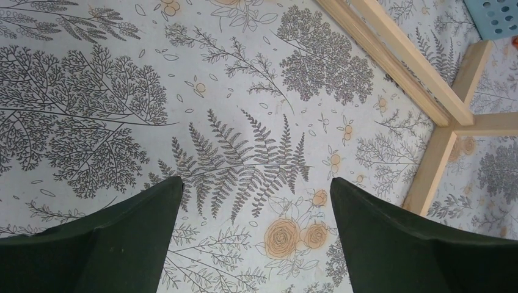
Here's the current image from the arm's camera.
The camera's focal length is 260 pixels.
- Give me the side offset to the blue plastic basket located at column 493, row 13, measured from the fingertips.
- 12.9 inches right.
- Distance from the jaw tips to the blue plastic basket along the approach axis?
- Around 11.8 inches.
